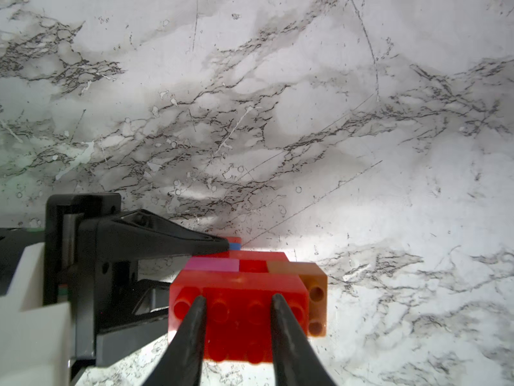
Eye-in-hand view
Expressed in the hand's own frame, the displacement to the long red brick @ [239, 334] is 0.0 cm to the left, 0.5 cm down and 0.6 cm back.
